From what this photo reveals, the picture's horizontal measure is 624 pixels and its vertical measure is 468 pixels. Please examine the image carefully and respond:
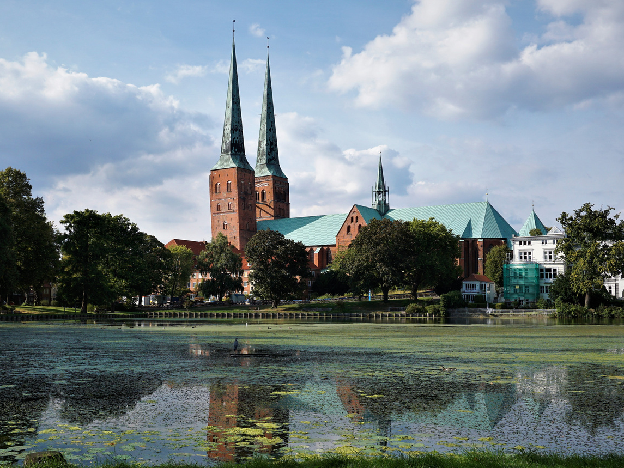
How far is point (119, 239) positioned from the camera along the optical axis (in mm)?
71175

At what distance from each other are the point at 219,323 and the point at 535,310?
1628 inches

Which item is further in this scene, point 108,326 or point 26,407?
point 108,326

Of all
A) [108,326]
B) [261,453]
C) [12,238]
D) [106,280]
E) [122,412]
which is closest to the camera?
[261,453]

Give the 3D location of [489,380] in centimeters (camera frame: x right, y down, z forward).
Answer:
(408, 340, 1364)

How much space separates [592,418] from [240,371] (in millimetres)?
8462

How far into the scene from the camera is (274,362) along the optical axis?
17488 millimetres

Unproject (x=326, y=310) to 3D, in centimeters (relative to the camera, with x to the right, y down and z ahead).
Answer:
(183, 1037, 7815)

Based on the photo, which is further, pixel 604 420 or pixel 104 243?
pixel 104 243

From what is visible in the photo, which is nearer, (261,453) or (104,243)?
(261,453)

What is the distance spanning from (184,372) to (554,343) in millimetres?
18170

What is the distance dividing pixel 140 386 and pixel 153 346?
1155cm

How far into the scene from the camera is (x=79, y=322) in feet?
161

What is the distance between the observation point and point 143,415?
9.03 meters

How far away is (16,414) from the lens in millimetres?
8949

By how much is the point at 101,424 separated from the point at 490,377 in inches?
371

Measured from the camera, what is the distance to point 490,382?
13.4 metres

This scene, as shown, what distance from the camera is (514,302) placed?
81.8 m

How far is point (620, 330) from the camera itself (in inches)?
1517

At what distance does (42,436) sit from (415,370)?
404 inches

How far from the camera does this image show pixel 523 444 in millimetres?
7684

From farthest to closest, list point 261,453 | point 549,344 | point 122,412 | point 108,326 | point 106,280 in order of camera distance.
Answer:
point 106,280 > point 108,326 > point 549,344 > point 122,412 > point 261,453

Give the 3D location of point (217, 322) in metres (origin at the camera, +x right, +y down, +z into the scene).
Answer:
(-9.43, 8.78, 56.34)
